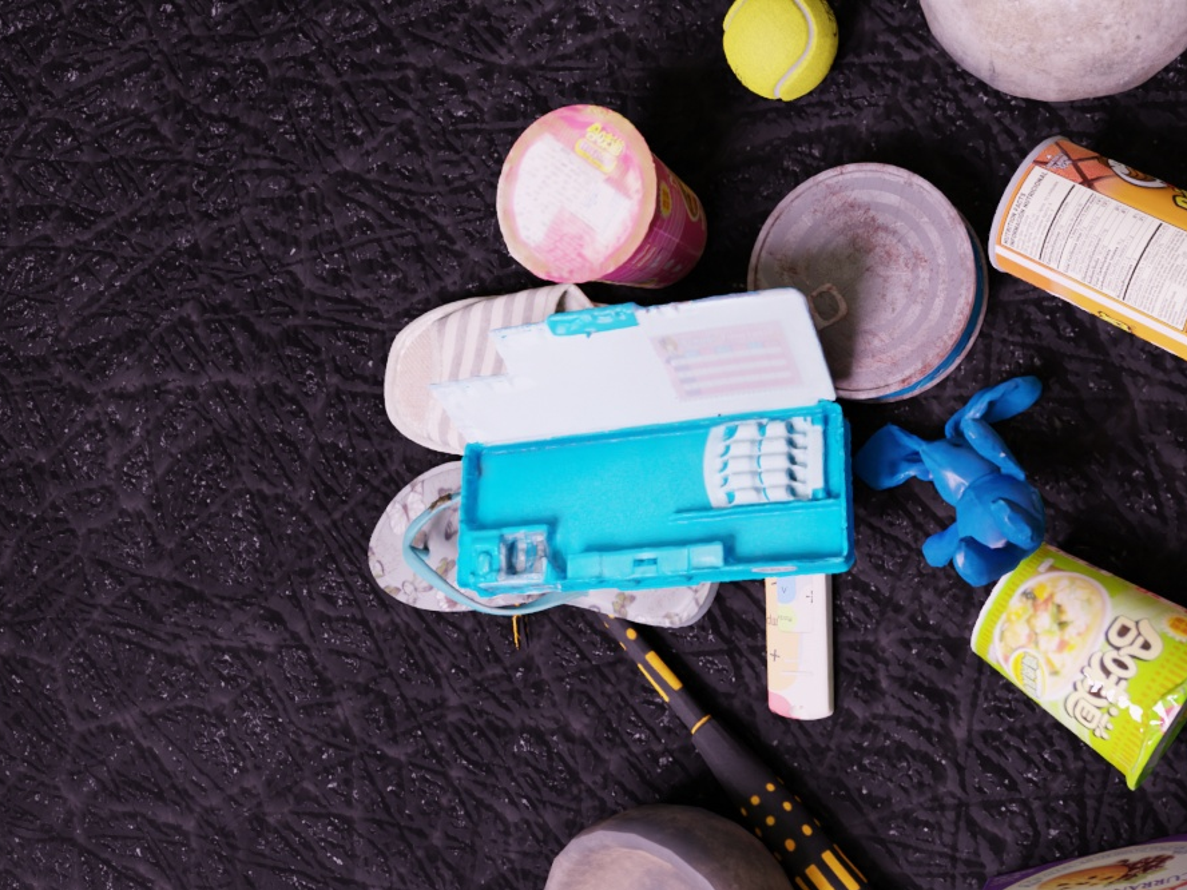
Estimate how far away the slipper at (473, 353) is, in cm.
76.1
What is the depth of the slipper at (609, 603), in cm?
75.1
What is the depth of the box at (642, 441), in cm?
68.1
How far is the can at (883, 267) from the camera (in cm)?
69.5
